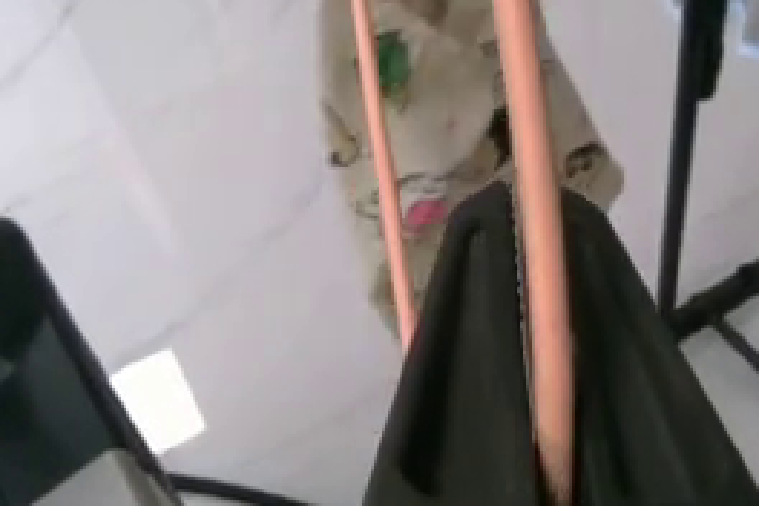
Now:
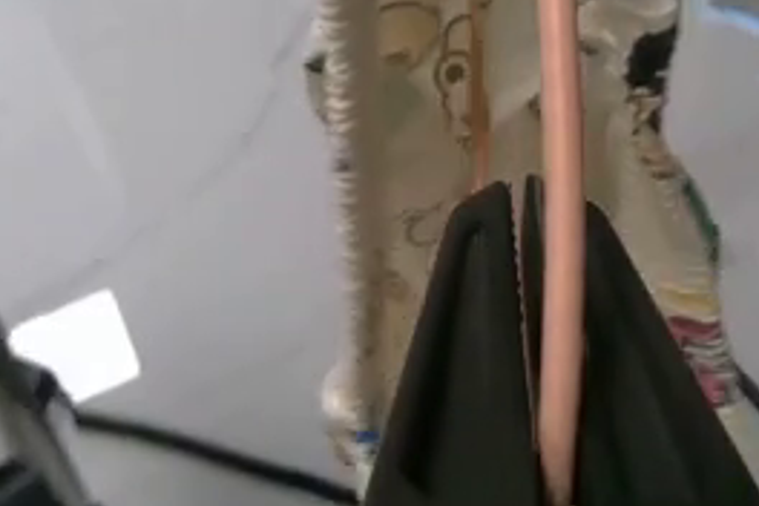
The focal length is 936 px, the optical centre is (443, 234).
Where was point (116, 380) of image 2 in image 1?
[183, 437]
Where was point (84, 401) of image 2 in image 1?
[165, 461]
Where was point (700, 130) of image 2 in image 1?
[748, 167]
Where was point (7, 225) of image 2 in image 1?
[82, 296]
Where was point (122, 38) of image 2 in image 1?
[181, 110]
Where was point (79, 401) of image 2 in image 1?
[163, 462]
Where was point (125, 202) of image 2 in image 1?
[193, 268]
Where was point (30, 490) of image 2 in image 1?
out of view
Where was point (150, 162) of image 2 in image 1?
[215, 228]
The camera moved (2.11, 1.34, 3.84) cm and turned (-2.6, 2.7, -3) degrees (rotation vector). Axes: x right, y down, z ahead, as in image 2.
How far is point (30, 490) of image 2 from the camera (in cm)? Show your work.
Same point in image 1: out of view, so can't triangulate
Estimated depth ≈ 41.1 cm
